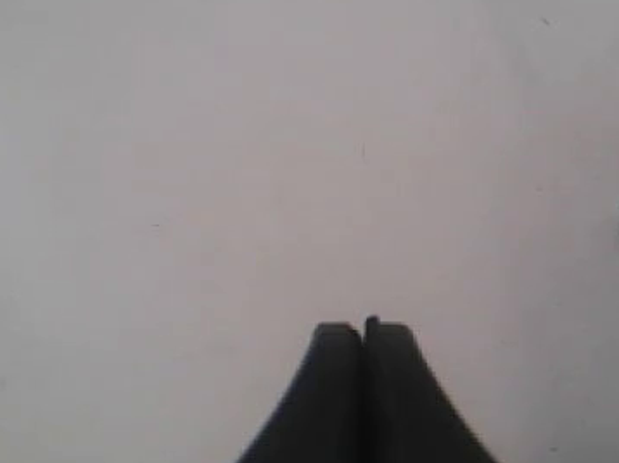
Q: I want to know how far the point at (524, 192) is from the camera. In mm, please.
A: Roughly 322 millimeters.
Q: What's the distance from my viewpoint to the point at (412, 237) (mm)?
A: The camera is 314 millimeters from the point at (412, 237).
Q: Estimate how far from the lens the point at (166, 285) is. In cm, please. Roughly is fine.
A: Roughly 31 centimeters.
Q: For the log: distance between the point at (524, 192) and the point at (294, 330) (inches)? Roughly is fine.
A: They're about 4 inches apart.
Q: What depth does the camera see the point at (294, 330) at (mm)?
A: It's about 292 millimeters away.
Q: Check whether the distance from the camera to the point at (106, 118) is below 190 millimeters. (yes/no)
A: no
